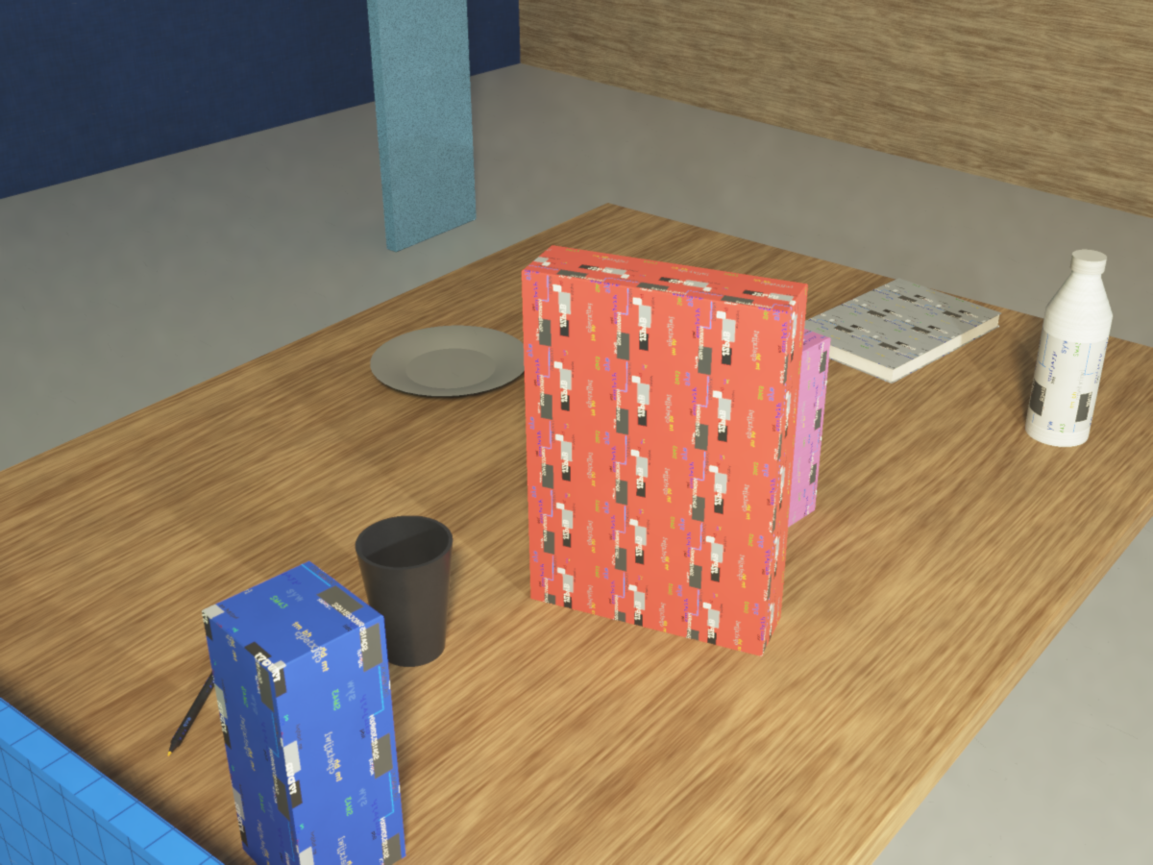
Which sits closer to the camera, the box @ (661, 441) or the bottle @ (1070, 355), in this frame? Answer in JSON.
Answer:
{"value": "box"}
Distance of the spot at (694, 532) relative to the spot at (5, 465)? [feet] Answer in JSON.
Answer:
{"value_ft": 6.6}
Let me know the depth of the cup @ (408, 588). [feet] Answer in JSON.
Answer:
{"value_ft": 3.3}
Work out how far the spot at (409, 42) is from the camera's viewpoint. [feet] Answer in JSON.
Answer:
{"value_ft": 11.2}
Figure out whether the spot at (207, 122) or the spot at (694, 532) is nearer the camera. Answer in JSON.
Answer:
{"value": "spot at (694, 532)"}
